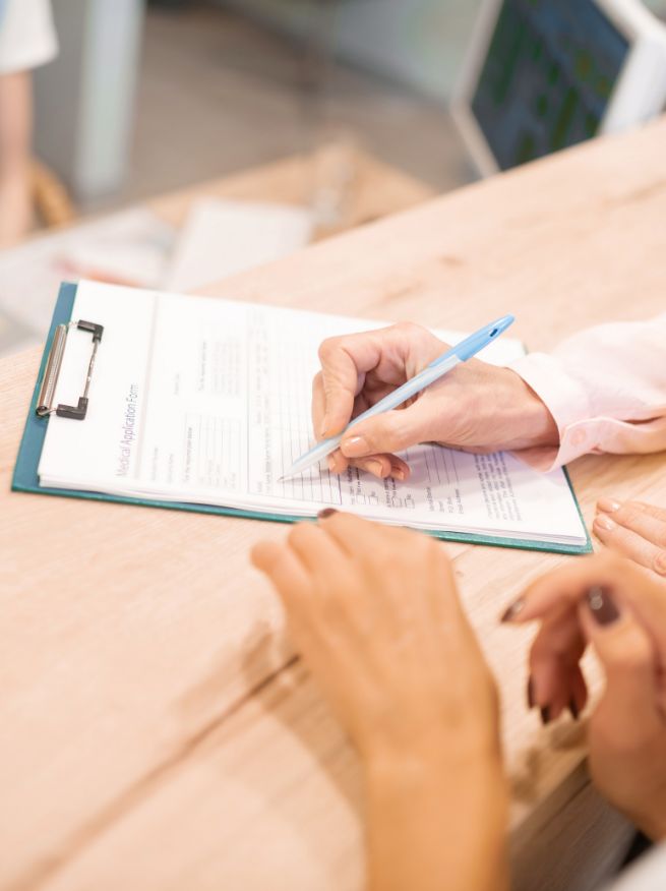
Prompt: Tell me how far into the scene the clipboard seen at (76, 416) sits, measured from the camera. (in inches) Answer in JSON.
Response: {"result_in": 25.5}

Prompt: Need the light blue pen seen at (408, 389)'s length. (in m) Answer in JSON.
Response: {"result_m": 0.136}

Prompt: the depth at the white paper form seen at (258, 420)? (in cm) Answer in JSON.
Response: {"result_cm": 67.9}

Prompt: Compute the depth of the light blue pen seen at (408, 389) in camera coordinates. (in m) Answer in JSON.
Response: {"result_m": 0.658}

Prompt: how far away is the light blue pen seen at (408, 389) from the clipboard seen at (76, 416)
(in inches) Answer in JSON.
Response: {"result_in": 6.2}

